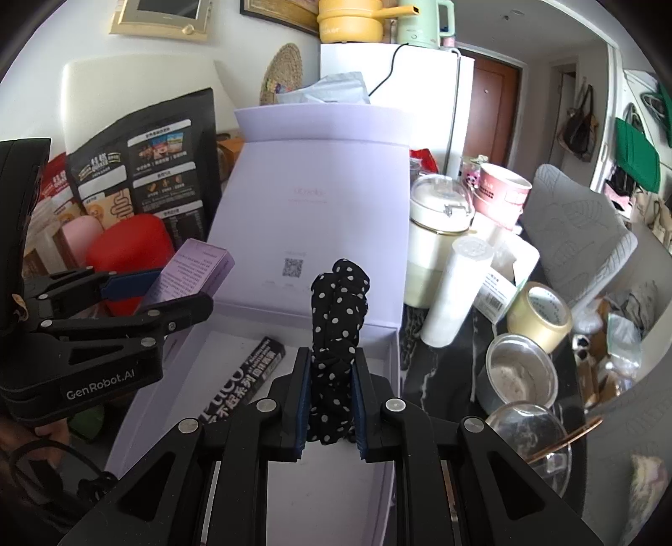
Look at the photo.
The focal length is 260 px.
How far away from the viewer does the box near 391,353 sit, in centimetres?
23.4 cm

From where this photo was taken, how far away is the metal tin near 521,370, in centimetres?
23.1 cm

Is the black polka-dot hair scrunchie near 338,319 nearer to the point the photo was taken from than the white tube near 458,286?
yes

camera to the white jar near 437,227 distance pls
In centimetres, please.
24.6 cm

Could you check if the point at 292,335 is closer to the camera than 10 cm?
no

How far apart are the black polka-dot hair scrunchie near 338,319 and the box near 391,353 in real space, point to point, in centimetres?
13.9 cm

